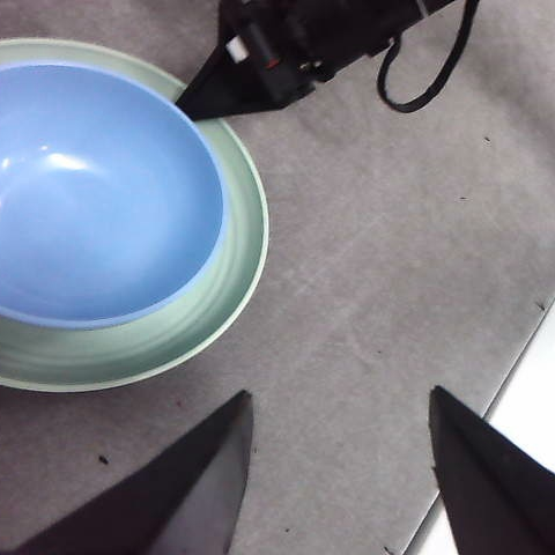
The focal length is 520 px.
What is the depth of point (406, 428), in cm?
32.7
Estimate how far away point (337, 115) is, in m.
0.413
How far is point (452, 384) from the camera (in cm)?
35.3
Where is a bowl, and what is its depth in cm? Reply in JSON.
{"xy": [81, 191], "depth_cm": 28.4}
